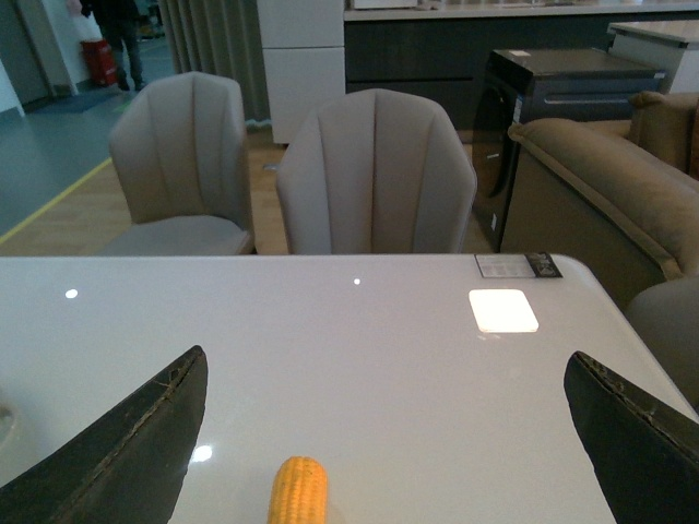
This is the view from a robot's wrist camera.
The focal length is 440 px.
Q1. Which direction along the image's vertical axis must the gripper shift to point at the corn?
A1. Down.

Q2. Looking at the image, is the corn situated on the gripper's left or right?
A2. Left.

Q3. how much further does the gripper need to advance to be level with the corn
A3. 144 mm.

